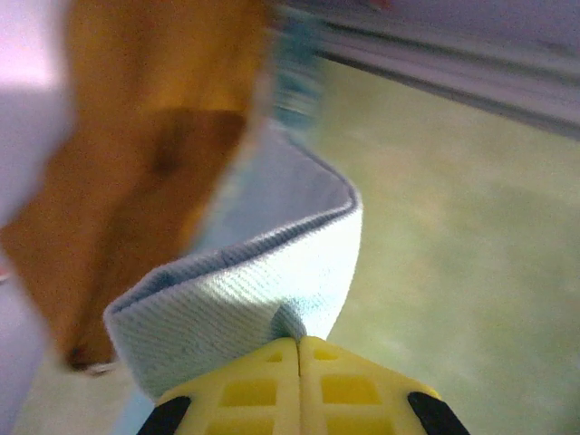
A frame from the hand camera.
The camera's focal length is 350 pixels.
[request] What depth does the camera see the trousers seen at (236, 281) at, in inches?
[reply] Close to 3.5 in.
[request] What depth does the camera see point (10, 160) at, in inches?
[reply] Close to 15.7 in.
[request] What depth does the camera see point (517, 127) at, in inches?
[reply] Close to 8.2 in.
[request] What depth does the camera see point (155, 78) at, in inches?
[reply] Close to 9.9 in.
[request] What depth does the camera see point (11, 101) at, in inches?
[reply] Close to 14.7 in.
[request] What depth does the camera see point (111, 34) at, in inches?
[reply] Close to 12.6 in.
